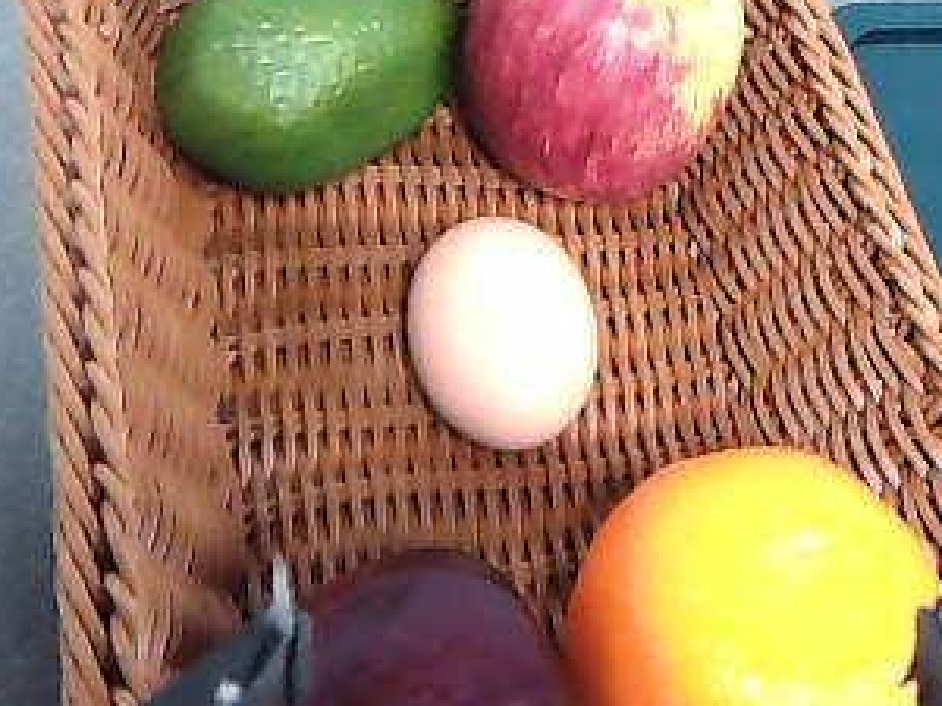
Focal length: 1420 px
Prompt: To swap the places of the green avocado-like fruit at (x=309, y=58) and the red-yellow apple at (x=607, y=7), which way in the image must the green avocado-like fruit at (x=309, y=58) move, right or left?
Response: Right

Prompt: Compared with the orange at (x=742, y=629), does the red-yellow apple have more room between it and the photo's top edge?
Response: No

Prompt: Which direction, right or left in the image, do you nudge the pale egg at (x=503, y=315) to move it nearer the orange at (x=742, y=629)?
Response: Right

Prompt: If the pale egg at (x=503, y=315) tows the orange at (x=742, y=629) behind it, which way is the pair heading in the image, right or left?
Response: Left

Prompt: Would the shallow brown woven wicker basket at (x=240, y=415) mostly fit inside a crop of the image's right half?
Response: No

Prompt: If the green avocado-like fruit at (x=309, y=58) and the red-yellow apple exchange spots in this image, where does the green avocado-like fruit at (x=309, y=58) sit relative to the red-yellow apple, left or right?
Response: Right

